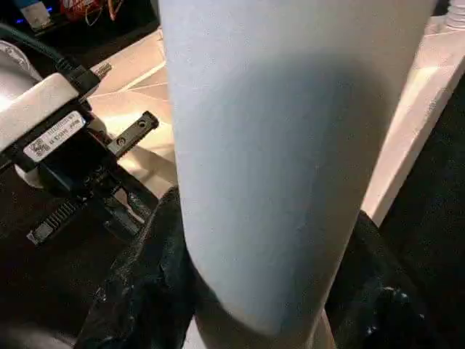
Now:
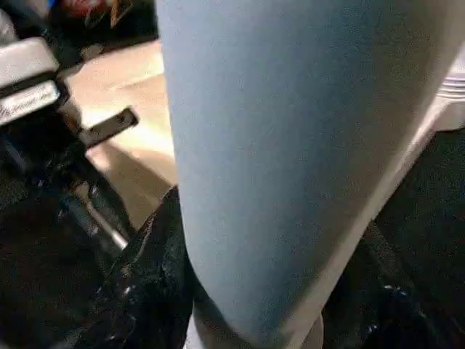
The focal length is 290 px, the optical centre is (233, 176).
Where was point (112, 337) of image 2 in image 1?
on the gripper
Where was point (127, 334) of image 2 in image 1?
on the gripper
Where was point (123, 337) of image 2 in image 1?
on the gripper
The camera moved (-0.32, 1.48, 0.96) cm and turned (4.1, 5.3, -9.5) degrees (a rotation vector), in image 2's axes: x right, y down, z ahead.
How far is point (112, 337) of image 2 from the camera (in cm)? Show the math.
Match in image 1: it moves with the camera, so can't triangulate
Depth ≈ 5.3 cm
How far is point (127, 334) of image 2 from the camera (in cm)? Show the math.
Match in image 1: it moves with the camera, so can't triangulate
Depth ≈ 5.4 cm
